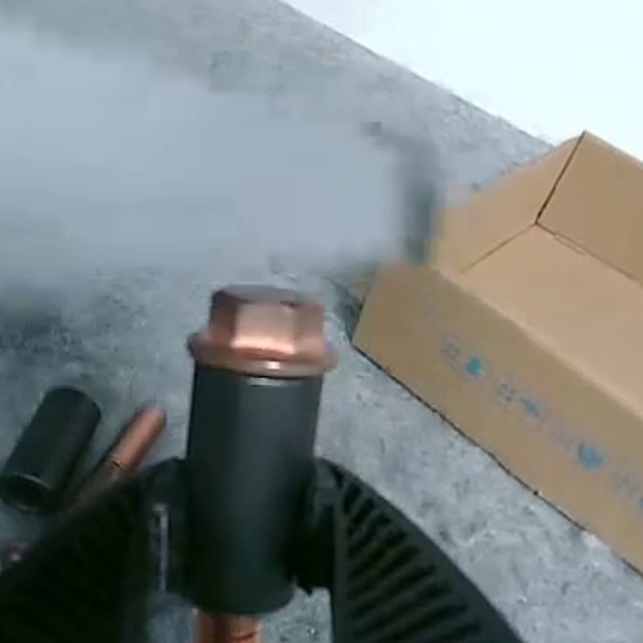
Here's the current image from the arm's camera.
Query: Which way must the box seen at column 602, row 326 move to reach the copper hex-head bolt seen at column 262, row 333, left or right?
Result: left
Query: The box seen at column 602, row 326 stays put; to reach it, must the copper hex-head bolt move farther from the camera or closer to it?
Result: farther
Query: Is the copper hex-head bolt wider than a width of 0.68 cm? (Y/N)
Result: Y
